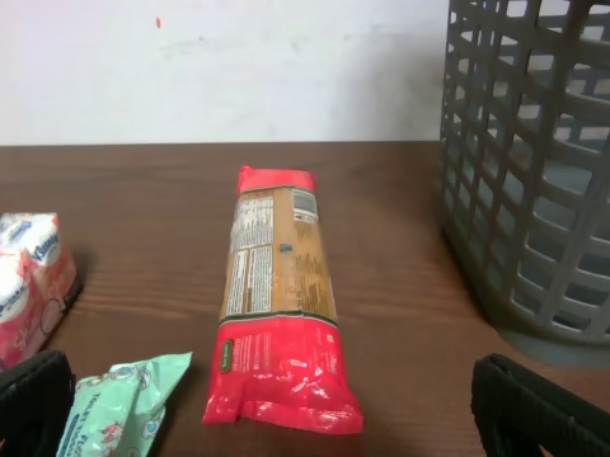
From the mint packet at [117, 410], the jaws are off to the right as seen in the photo.
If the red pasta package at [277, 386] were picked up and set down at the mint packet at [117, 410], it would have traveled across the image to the left.
